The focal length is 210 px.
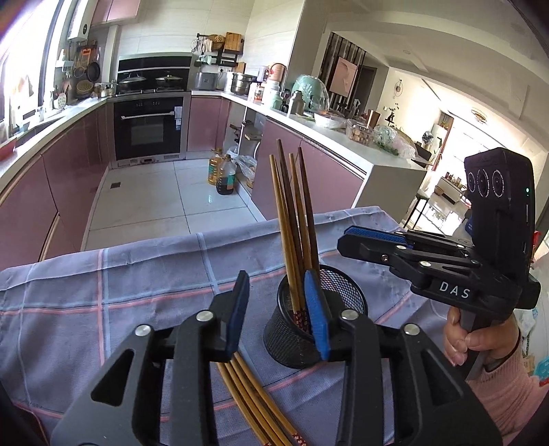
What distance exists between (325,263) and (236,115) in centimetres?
171.0

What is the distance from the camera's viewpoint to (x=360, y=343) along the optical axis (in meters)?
0.06

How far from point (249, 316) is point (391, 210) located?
0.92 meters

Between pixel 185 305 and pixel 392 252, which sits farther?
pixel 185 305

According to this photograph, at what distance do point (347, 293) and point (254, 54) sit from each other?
8.094 ft

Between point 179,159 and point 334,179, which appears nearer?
point 334,179

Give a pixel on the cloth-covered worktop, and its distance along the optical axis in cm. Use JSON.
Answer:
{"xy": [103, 292], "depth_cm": 19.7}

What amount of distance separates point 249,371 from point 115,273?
0.707ft

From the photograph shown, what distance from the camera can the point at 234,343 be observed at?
2.91 inches

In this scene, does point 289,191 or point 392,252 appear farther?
point 289,191

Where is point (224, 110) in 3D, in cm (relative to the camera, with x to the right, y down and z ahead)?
(-52.4, -112.5, 187.6)

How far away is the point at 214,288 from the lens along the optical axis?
0.859ft

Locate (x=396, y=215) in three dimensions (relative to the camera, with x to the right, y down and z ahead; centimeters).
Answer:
(63.6, -3.7, 99.4)

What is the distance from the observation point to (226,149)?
1.93m

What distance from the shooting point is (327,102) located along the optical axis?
1460mm

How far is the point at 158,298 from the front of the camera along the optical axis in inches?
8.75

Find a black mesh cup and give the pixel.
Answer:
(311, 329)

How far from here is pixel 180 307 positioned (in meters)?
0.22

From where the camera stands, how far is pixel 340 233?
0.41 metres
